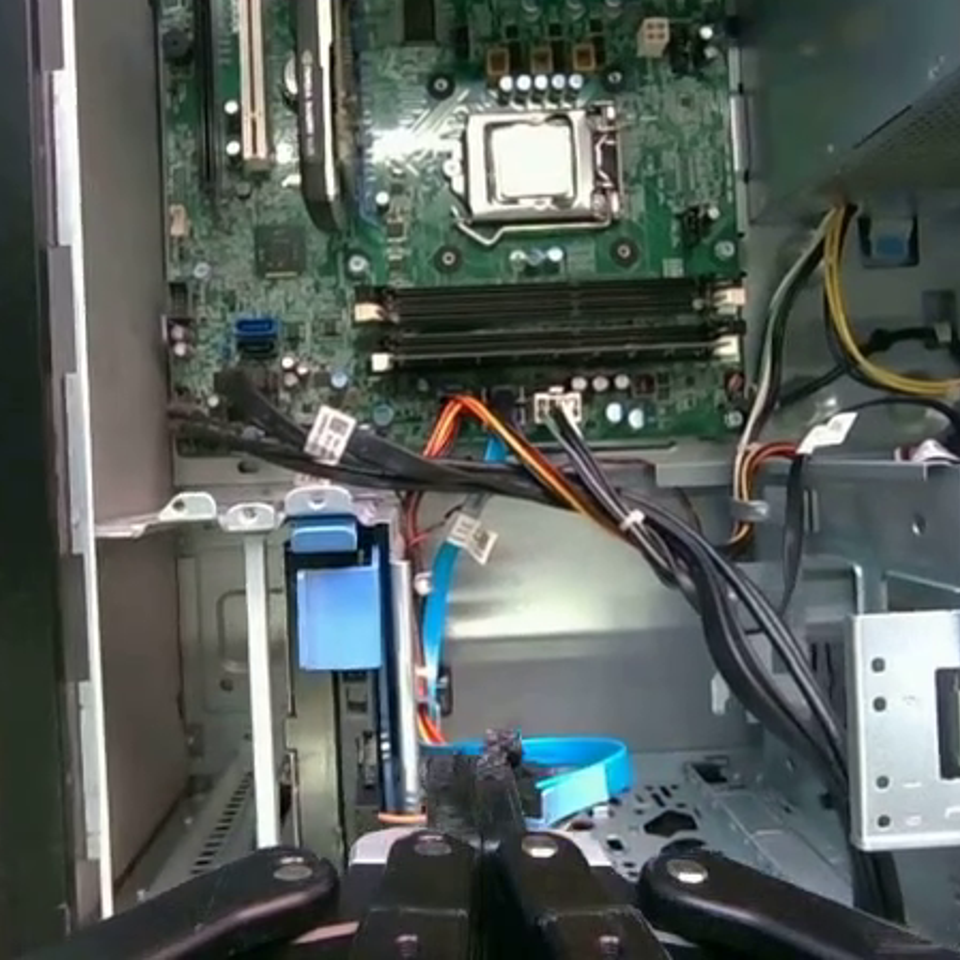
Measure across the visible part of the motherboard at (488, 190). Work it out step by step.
True size: about 24.3 cm
Endpoints: (167, 190), (734, 190)
Apparent size = 734 - 167 = 567 px
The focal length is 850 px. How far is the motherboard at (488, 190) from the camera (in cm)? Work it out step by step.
Depth = focal length * true size / apparent size = 850 * 24.3 / 567 = 36.4 cm
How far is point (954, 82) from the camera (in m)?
0.231
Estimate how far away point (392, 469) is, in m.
0.295
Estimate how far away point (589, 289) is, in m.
0.355
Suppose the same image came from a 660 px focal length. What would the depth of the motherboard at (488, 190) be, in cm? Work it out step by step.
Depth = focal length * true size / apparent size = 660 * 24.3 / 567 = 28.3 cm
